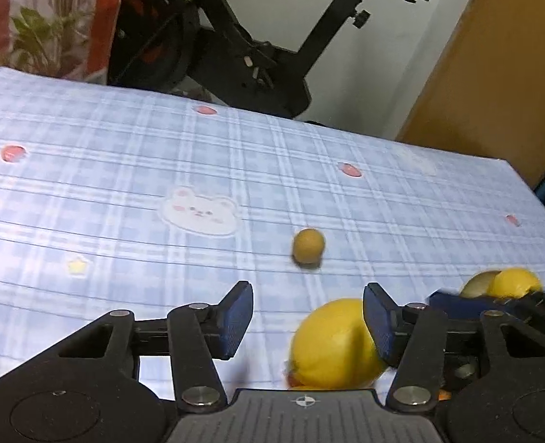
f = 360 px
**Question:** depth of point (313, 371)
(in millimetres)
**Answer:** 154 millimetres.

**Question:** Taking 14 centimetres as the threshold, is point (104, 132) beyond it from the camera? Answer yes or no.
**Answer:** Yes.

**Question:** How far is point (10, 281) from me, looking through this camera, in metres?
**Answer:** Close to 0.178 metres.

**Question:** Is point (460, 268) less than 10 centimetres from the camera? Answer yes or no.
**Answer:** No.

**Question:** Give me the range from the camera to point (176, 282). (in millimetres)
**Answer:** 221 millimetres, roughly.

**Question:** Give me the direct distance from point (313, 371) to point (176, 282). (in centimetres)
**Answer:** Estimated: 10.8 centimetres.

